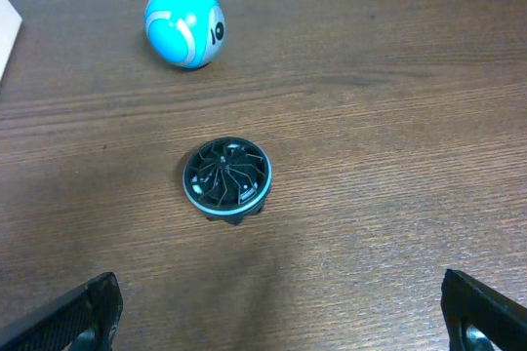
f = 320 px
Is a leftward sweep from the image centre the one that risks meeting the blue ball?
yes
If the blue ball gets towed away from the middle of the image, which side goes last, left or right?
right
